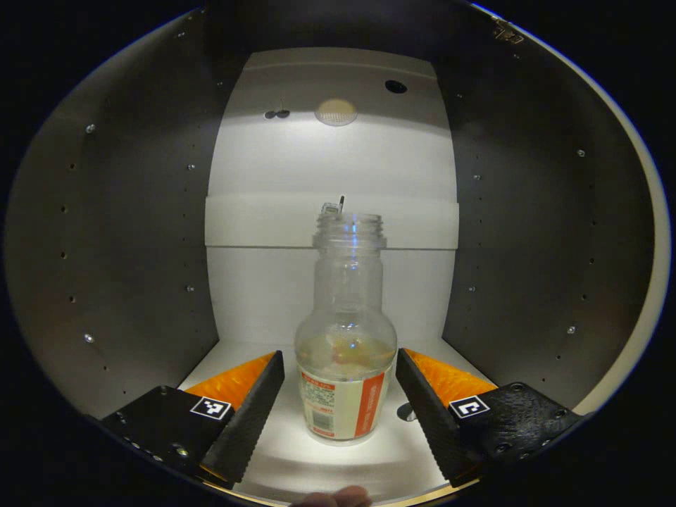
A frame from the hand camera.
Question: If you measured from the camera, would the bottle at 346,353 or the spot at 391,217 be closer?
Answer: The bottle at 346,353.

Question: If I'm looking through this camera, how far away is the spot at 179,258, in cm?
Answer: 20.1 cm.

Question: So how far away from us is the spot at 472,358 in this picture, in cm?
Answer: 21.8 cm.

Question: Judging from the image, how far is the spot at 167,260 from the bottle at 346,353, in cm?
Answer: 19.5 cm.

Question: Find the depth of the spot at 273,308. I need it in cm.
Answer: 27.7 cm.

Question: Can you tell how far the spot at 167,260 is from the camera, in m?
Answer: 0.177 m.

